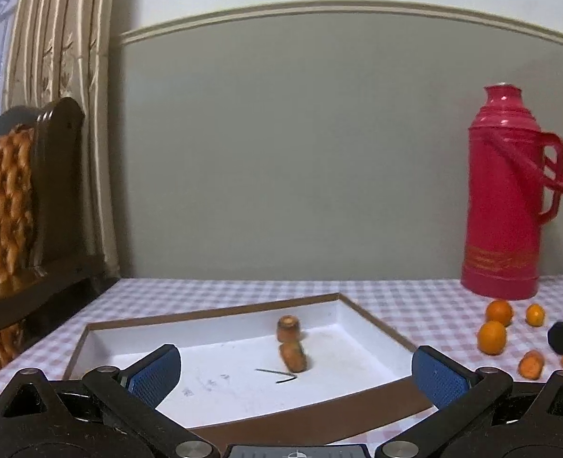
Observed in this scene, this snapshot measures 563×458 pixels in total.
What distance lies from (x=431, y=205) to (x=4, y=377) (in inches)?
29.80

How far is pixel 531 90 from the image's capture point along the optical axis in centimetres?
57.6

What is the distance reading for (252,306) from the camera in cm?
43.2

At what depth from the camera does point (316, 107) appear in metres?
0.651

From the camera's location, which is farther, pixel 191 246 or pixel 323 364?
pixel 191 246

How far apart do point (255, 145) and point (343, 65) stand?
0.235 m

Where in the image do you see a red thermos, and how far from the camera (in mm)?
(505,201), 488 mm

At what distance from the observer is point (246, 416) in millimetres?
281

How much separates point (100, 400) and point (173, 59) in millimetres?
747

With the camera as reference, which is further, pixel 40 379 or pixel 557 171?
pixel 557 171

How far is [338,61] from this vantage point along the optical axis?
63.0 cm

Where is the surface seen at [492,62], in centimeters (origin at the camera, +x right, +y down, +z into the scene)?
(43.0, -36.2, 58.2)

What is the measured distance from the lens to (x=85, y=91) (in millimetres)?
644

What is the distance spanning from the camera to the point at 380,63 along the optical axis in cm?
61.9

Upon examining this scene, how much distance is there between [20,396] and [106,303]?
1.816ft

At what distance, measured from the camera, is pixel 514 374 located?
0.299 m

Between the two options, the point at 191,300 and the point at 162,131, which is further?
the point at 162,131

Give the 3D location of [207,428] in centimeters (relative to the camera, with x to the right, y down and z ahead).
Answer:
(-5.1, 13.2, 20.7)
